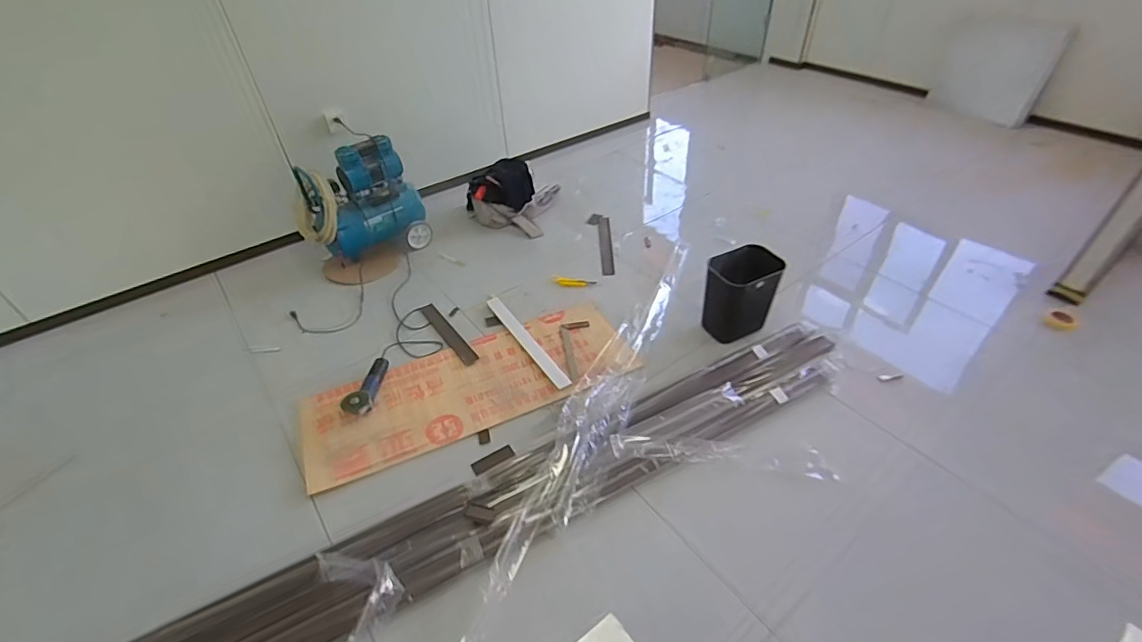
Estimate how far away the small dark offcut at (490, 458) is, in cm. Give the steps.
Opposite edges: (472, 471), (513, 449)
True size ≈ 15.8 cm
Apparent size = √((513 - 472)² + (471 - 449)²) = 47 px
Focal length ≈ 510 px
Depth = focal length × true size / apparent size = 510 × 15.8 / 47 = 171.4 cm
